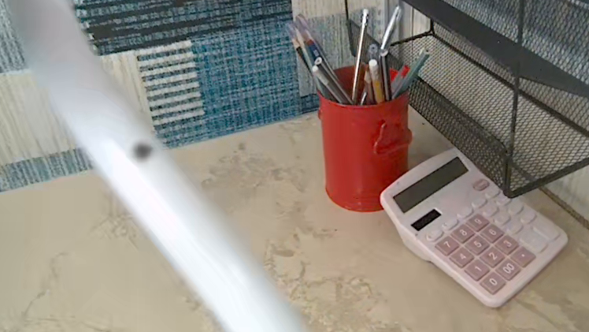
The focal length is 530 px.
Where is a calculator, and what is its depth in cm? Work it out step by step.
Pixel: (464, 227)
Endpoints: (402, 176), (534, 275)
Apparent size = √((534 - 402)² + (275 - 176)²) = 165 px
Actual size ≈ 14.9 cm
Depth = focal length × actual size / apparent size = 530 × 14.9 / 165 = 47.9 cm
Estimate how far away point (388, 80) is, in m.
0.50
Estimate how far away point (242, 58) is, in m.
0.74
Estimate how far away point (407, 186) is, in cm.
52.1
